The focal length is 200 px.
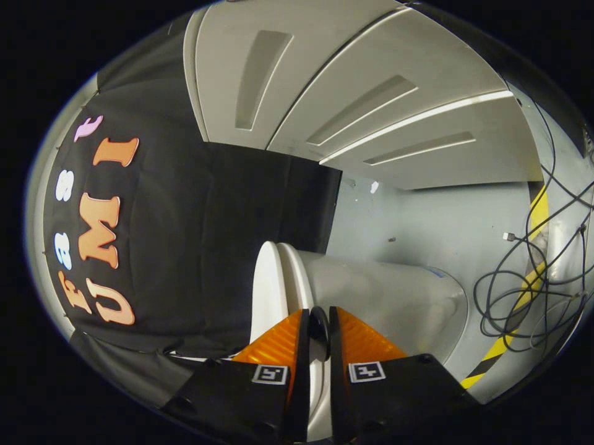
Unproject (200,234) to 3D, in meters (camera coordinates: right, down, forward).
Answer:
(-0.427, 0.056, 0.818)

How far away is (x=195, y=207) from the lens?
78.8 centimetres

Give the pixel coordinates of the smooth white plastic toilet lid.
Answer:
(268, 290)

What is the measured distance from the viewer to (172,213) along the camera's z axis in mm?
753

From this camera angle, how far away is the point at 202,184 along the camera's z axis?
2.546ft

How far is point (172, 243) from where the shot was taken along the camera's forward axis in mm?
777

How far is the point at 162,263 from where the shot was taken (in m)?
0.769

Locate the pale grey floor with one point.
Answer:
(443, 228)

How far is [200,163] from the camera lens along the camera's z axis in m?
0.751

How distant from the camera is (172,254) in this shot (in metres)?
0.782

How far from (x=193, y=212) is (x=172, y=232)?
139 millimetres

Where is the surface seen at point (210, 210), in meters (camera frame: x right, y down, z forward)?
(-0.372, -0.061, 0.811)

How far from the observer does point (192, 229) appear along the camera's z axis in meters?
0.800

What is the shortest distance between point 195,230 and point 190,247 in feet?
0.307
